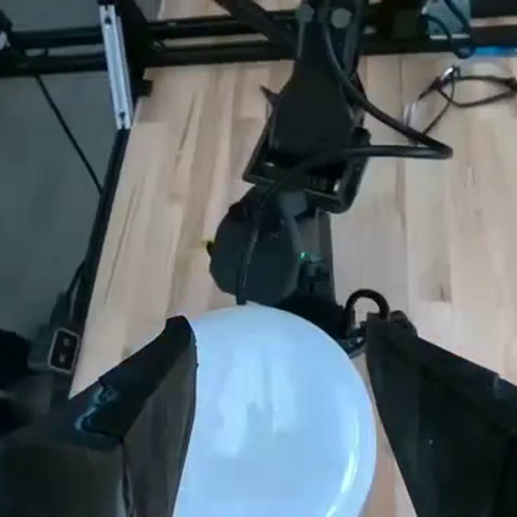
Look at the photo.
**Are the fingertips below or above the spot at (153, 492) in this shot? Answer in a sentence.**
The fingertips appear above the spot at (153, 492) in the shot.

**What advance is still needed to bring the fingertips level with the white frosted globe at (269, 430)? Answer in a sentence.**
Along where the gripper points, the separation between its tips and the white frosted globe at (269, 430) is 1.8 in.

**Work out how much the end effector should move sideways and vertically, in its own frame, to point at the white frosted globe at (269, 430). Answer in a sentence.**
Aligning the claw with the white frosted globe at (269, 430) in the tool frame takes 0.1 in to the left and 2.6 in down.

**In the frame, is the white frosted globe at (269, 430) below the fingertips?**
Yes.

